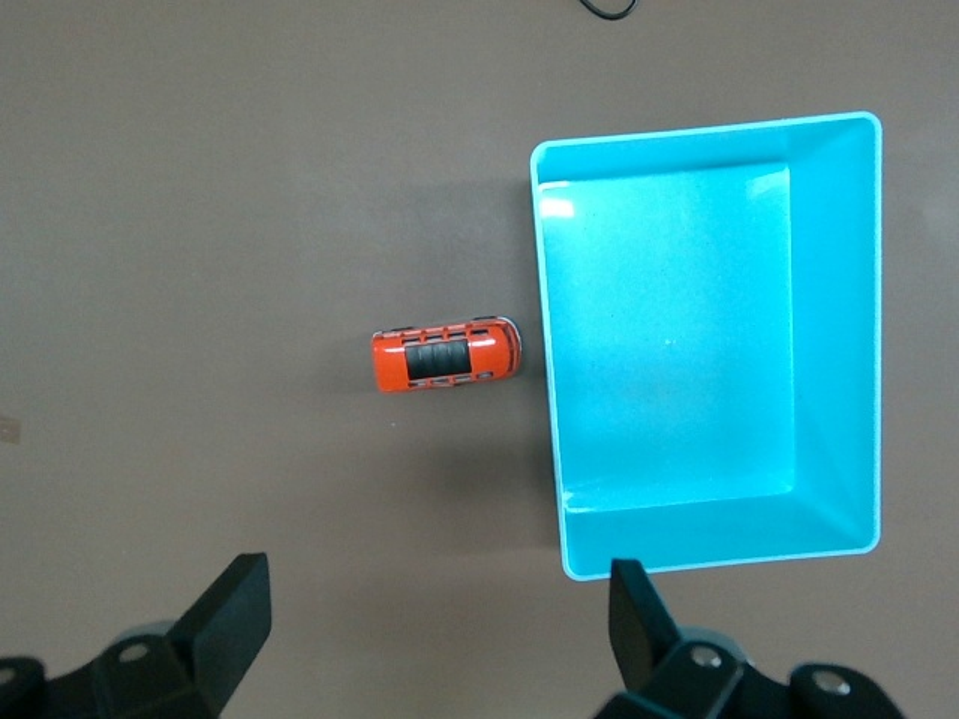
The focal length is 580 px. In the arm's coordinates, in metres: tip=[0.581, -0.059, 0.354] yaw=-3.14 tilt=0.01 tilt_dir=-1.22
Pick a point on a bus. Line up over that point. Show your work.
Bus: pixel (448, 357)
Where the gripper would land: (468, 387)
Error right in the picture ≈ -0.014 m
Error up in the picture ≈ 0.033 m
Picture right, in the arm's axes = (cos(yaw), sin(yaw)) = (cos(-3.14), sin(-3.14)) = (-1.000, -0.002)
Picture up, in the arm's axes = (-sin(yaw), cos(yaw)) = (0.002, -1.000)
Move = error right * picture right + error up * picture up = -0.014 * (-1.000, -0.002) + 0.033 * (0.002, -1.000) = (0.014, -0.033) m
Target = tip + move = (0.581, -0.059) + (0.014, -0.033) = (0.595, -0.092) m
Distance to move = sqrt(0.014^2 + (-0.033)^2) = 0.036 m
Lined up already (within 0.02 m)? 0.036 >= 0.02, so no
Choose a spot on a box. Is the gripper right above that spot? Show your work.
Box: pixel (678, 345)
Where the gripper would land: (468, 387)
Error right in the picture ≈ 0.185 m
Error up in the picture ≈ 0.036 m
Picture right, in the arm's axes = (cos(yaw), sin(yaw)) = (cos(-3.14), sin(-3.14)) = (-1.000, -0.002)
Picture up, in the arm's axes = (-sin(yaw), cos(yaw)) = (0.002, -1.000)
Move = error right * picture right + error up * picture up = 0.185 * (-1.000, -0.002) + 0.036 * (0.002, -1.000) = (-0.185, -0.036) m
Target = tip + move = (0.581, -0.059) + (-0.185, -0.036) = (0.396, -0.095) m
Distance to move = sqrt((-0.185)^2 + (-0.036)^2) = 0.188 m
Lined up (within 0.02 m)? 0.188 >= 0.02, so no
